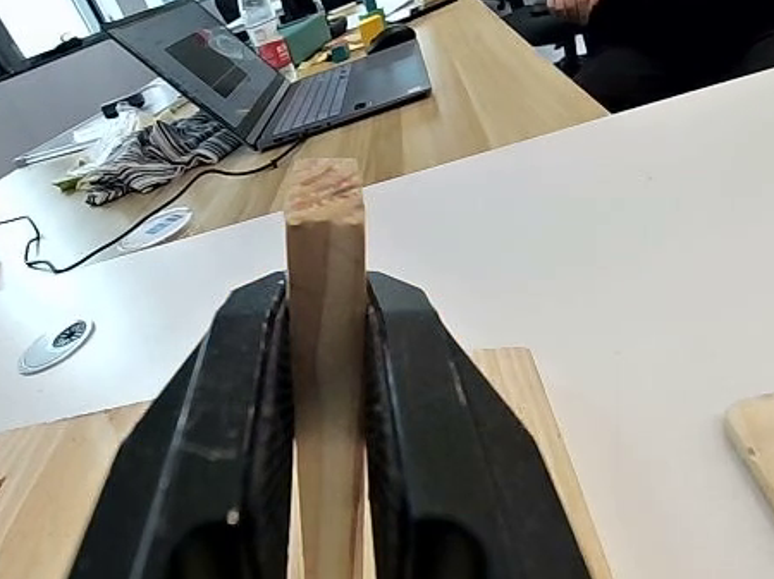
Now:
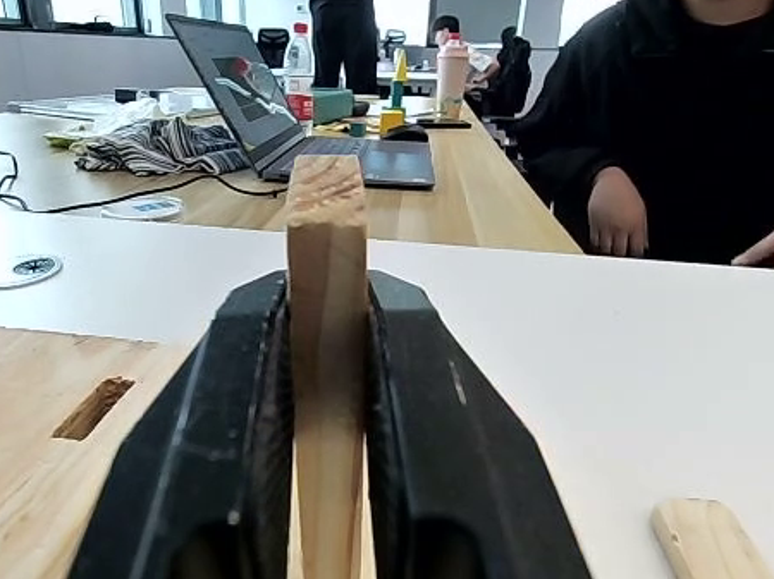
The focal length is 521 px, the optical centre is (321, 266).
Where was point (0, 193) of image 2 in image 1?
[30, 261]
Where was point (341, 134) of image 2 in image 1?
[326, 65]
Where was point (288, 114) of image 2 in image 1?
[265, 67]
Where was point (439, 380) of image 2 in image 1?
on the gripper
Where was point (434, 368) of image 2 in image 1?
on the gripper
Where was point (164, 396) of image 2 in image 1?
on the gripper
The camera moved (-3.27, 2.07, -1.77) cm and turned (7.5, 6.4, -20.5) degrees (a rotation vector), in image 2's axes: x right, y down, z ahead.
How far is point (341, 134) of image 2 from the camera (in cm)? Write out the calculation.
Match in image 1: (326, 65)
Lens distortion: small
With the camera's turn undone = (326, 65) rotated by (-7.5, -6.4, 20.5) degrees = (325, 143)
Parallax in x = 325 - 341 = -16 px
Pixels from centre = 325 - 321 = 4 px
Depth = (focal length * move right - pixels from centre * move ahead) / parallax = (521 * (-3.27) - 4 * (-1.77)) / (-16) = (-1703.67 - (-7.08)) / (-16) = -1696.59 / (-16) = 106.0 cm
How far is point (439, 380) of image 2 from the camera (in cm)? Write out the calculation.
Match in image 1: it moves with the camera, so can't triangulate
Estimated depth: about 6.5 cm
